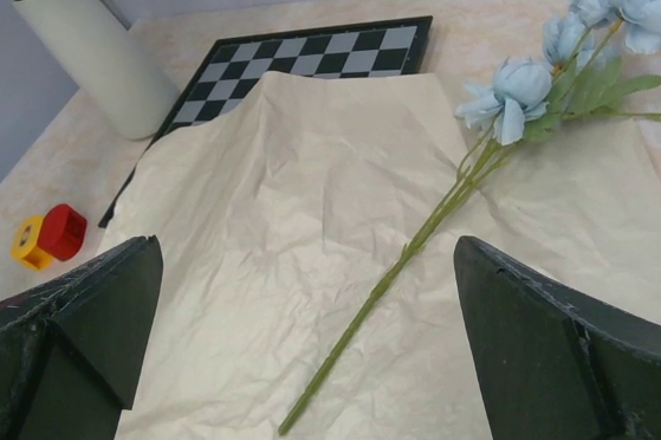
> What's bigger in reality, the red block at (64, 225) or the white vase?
The white vase.
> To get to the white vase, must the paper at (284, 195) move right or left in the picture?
Left.
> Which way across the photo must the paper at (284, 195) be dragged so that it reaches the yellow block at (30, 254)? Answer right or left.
Left.
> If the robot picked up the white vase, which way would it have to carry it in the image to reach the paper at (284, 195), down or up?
Down.
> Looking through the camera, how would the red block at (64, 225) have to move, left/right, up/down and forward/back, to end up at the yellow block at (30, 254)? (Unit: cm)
3.9 cm left, 3.4 cm down, 0.2 cm back.
